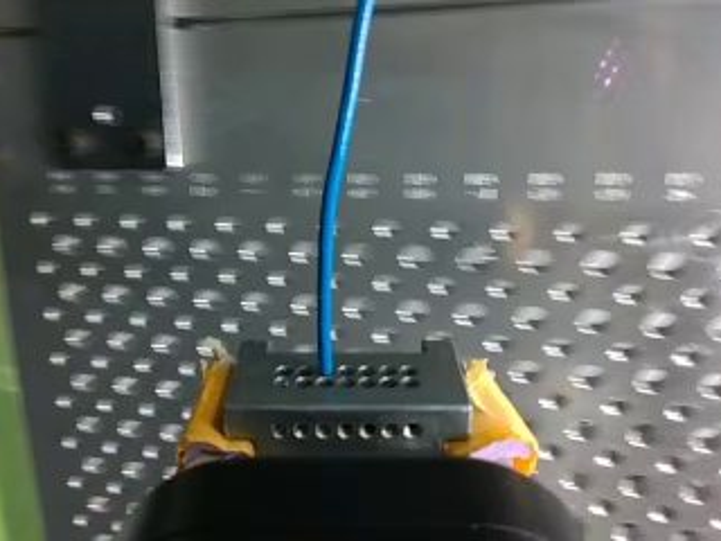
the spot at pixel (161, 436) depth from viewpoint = 28.2 cm.
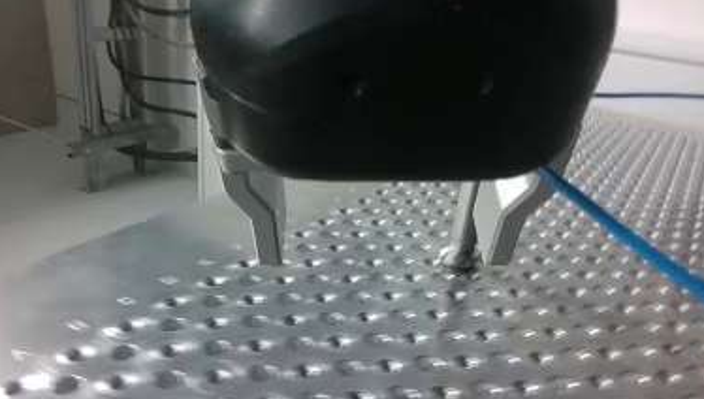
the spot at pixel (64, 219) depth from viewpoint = 171.5 cm.
